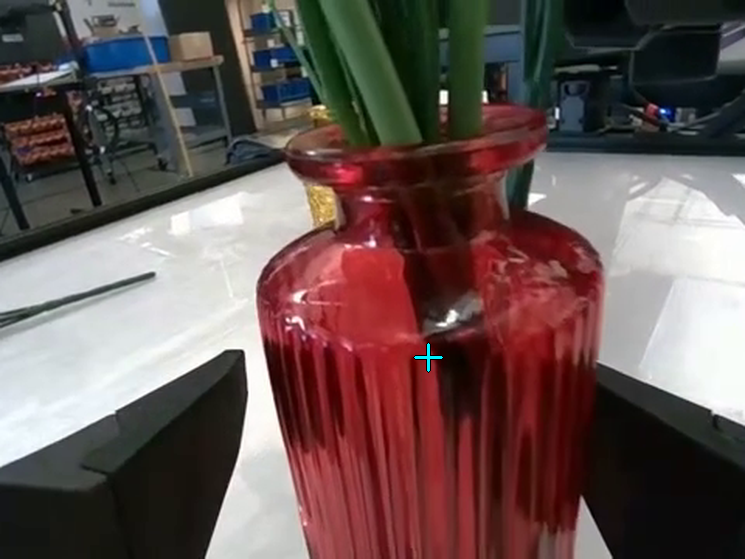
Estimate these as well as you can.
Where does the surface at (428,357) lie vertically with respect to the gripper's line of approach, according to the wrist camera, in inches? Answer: up by 1.0
